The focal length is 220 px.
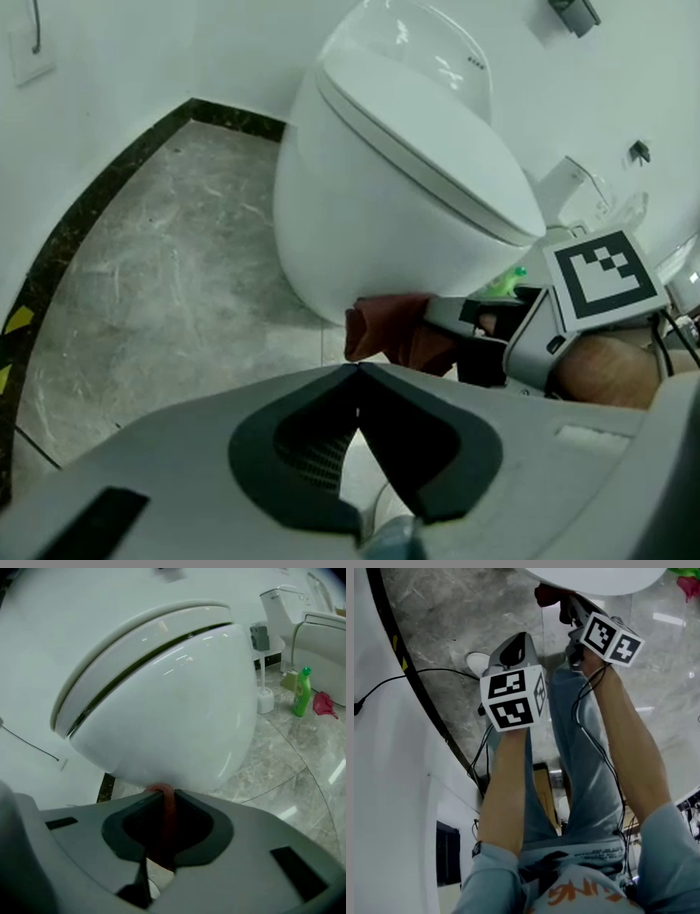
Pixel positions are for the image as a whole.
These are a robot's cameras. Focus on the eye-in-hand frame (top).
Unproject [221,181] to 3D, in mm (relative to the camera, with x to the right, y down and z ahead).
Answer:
(-389, -287, 578)

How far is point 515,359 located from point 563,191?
1052 millimetres

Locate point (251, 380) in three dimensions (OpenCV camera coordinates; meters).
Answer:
(-0.184, 0.191, 0.391)

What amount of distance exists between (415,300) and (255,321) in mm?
350

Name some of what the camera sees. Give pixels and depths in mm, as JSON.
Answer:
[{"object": "grey marble floor", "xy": [153, 269], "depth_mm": 394}]

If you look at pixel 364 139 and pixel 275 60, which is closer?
pixel 364 139

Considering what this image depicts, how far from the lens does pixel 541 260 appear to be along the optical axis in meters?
0.794

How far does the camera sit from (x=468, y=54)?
1.048 feet

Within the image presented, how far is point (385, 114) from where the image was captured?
0.138 metres

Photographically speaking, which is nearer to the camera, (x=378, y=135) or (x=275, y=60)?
(x=378, y=135)

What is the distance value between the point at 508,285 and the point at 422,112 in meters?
0.697

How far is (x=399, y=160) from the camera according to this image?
0.140m

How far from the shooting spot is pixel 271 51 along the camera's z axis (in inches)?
19.30

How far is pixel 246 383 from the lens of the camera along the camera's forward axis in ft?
1.265

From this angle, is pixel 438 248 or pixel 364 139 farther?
pixel 438 248

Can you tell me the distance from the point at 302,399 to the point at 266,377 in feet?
1.264

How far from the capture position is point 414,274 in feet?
0.691

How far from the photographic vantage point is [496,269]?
20.6 cm
